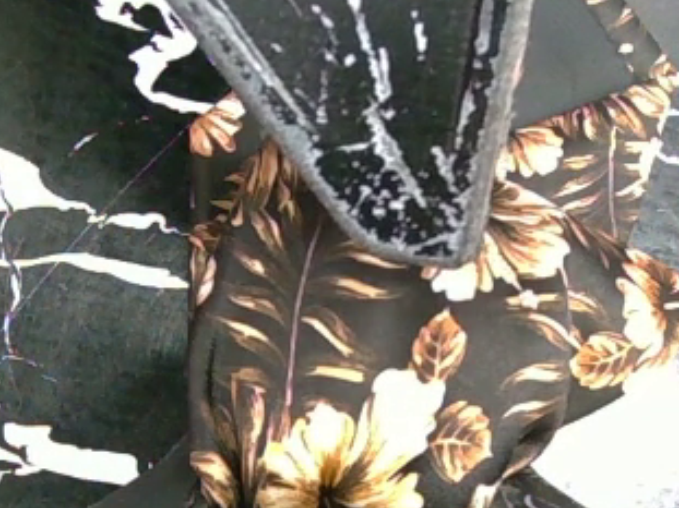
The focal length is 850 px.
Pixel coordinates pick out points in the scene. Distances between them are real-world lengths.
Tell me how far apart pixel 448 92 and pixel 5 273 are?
4.16 inches

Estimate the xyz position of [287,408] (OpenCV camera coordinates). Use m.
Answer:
(-0.006, 0.018, 0.097)

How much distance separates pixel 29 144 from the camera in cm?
16.1

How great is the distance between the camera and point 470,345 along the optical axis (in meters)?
0.100

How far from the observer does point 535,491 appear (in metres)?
0.100

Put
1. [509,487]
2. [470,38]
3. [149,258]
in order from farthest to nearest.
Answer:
1. [149,258]
2. [509,487]
3. [470,38]

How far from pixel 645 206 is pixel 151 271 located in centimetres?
9.8

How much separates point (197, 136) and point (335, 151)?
0.069 meters

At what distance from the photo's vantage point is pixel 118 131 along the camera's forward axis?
0.536 feet

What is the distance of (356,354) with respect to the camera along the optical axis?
9.9 centimetres

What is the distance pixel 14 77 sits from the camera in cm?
16.4

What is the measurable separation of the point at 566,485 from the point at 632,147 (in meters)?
0.066

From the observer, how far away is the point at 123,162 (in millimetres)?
162

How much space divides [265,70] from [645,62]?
0.359 ft

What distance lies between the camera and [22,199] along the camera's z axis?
159 mm

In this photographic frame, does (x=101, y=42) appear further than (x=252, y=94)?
Yes

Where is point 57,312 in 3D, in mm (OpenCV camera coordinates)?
(-51, 11, 156)

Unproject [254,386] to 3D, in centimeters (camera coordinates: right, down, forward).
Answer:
(-1.0, 1.6, 9.9)

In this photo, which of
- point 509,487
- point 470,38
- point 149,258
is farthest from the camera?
point 149,258

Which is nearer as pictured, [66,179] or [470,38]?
[470,38]

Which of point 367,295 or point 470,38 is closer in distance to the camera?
point 470,38

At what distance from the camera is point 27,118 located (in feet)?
0.532

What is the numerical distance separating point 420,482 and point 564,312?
0.029 m
